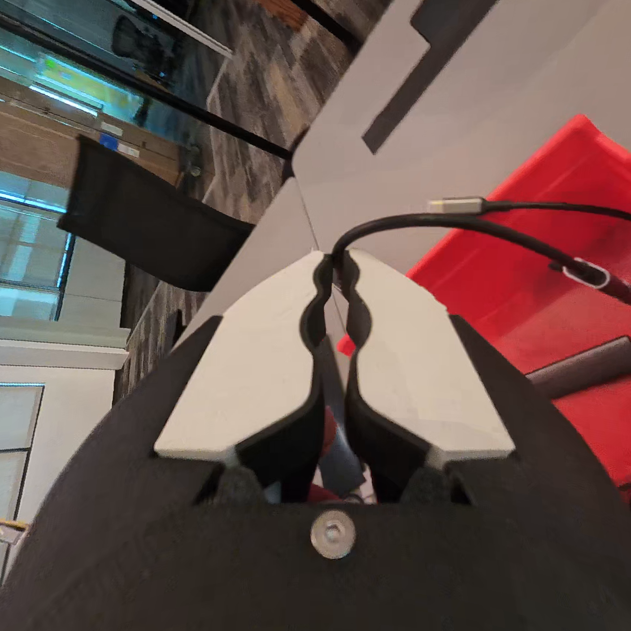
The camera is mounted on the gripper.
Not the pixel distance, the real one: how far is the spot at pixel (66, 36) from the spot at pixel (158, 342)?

~13.1 feet

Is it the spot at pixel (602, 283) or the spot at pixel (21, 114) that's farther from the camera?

The spot at pixel (21, 114)

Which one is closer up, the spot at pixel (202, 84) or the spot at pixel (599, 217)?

The spot at pixel (599, 217)

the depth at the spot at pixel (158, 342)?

~12.4 feet

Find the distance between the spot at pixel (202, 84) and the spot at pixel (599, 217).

~16.3 feet

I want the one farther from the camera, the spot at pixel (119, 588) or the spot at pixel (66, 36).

The spot at pixel (66, 36)

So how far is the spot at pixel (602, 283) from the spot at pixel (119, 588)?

~0.5 feet

